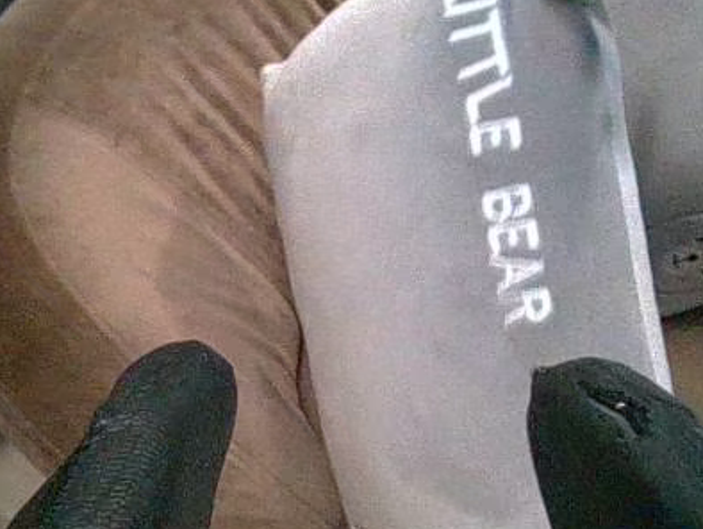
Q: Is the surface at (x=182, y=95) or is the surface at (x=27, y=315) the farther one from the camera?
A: The surface at (x=182, y=95).
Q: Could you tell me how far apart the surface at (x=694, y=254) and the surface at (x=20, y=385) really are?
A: 47.1 centimetres.
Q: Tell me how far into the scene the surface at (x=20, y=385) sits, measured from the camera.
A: 41.8 centimetres.
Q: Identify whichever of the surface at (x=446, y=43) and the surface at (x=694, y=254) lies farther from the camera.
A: The surface at (x=694, y=254).
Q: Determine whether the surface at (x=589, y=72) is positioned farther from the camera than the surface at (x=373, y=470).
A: No.
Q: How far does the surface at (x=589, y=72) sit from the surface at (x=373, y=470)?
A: 24.2 centimetres.
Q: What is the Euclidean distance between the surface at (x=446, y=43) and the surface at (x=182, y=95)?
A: 34.7 centimetres.
